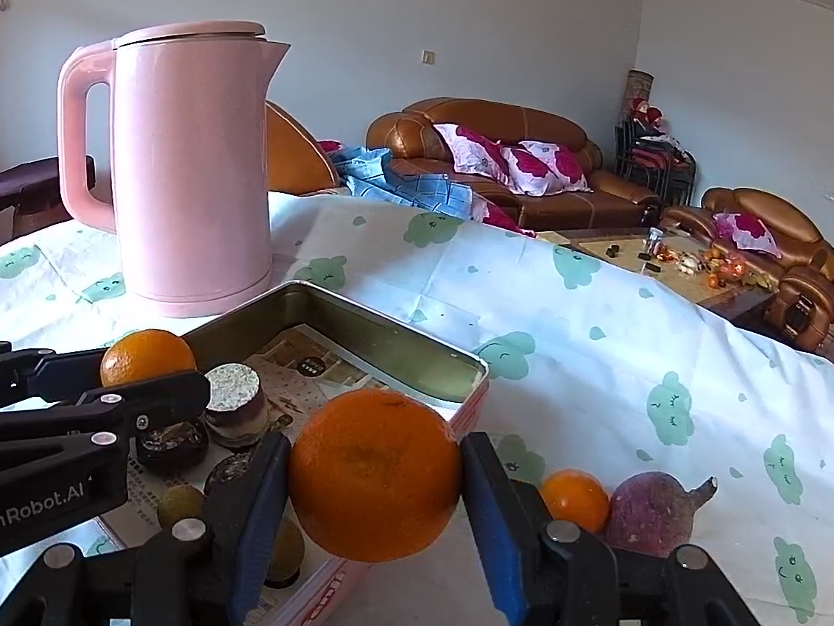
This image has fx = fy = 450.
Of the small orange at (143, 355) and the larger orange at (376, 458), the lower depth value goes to the larger orange.
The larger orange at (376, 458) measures 1.7 in across.
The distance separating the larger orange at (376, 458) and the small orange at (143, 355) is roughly 4.1 in.
